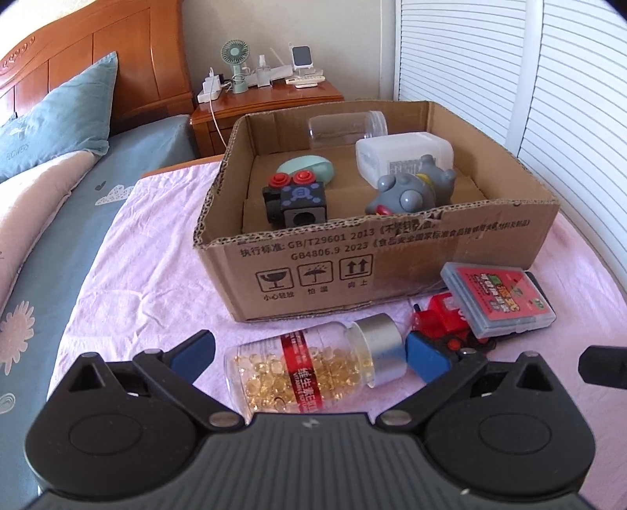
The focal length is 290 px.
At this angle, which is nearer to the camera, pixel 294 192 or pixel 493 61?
pixel 294 192

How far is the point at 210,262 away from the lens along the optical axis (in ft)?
0.504

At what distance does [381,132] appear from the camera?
304 millimetres

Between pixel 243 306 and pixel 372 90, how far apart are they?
130.1cm

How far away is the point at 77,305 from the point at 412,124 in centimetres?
45.4

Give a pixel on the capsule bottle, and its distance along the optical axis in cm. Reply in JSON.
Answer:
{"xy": [309, 368], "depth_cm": 13.3}

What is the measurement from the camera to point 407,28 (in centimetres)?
81.0

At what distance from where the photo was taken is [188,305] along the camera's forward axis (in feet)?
0.715

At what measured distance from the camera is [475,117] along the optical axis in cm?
65.2

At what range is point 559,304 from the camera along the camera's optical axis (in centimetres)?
18.3

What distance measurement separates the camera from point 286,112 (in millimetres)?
323

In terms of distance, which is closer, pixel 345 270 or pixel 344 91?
pixel 345 270

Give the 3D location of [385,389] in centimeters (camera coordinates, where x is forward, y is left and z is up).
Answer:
(16.3, -4.7, -7.6)

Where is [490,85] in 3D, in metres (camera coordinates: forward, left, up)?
(0.539, -0.466, 0.459)

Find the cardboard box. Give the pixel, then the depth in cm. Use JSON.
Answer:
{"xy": [392, 270], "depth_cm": 17.7}

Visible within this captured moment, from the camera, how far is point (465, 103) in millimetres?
677

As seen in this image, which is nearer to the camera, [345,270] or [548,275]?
[345,270]

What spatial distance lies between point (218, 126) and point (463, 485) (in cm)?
93.8

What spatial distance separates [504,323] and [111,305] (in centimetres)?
30.6
